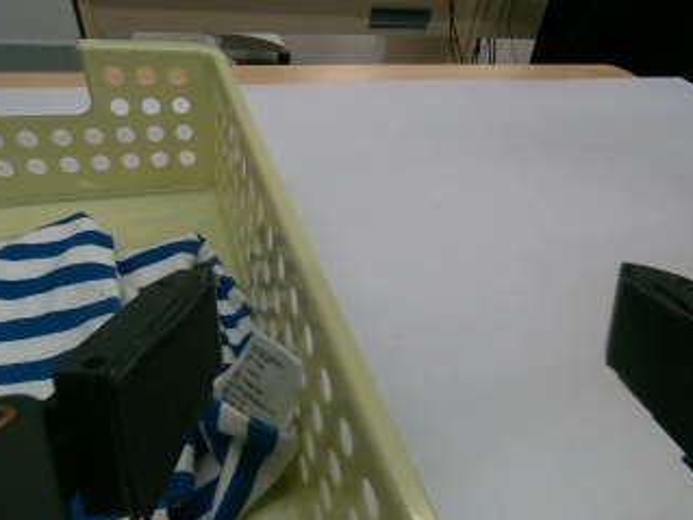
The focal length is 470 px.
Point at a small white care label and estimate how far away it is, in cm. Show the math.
Pixel: (259, 386)
Endpoints: (245, 413), (286, 351)
Span in the image = √((286 - 245)² + (413 - 351)²) = 74 px
True span ≈ 2.3 cm
Depth = focal length × true span / span in the image = 470 × 2.3 / 74 = 14.6 cm
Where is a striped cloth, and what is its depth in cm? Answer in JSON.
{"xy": [5, 305], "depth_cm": 17.7}
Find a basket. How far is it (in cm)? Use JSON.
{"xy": [153, 162], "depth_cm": 26.7}
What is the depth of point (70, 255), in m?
0.19
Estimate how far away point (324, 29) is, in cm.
143.8
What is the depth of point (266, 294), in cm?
17.8
